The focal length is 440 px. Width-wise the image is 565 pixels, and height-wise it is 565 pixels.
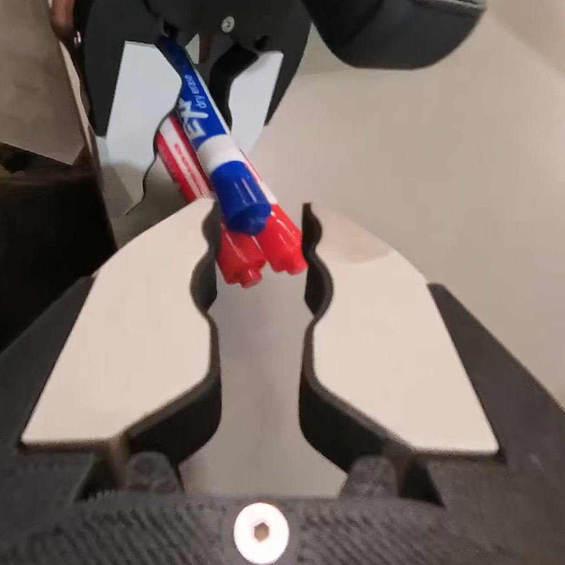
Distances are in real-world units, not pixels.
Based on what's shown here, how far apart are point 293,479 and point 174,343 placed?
0.437ft

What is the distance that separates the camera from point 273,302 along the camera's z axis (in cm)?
22.9

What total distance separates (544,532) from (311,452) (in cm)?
14.6

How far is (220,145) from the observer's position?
16.5cm

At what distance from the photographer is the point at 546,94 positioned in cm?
38.6

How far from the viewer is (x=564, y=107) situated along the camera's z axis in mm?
381

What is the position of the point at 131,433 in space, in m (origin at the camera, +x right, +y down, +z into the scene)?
(-0.023, 0.022, 0.067)

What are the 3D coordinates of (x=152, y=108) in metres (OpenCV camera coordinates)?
(-0.053, -0.071, 0.167)

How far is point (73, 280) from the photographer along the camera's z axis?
0.947 feet

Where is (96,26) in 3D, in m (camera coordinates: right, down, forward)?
(-0.062, -0.084, 0.132)

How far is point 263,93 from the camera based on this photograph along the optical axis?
19.7cm

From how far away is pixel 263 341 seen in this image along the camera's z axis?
218mm

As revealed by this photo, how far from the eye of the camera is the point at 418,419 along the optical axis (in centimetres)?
7.2

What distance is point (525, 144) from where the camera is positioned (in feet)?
1.122
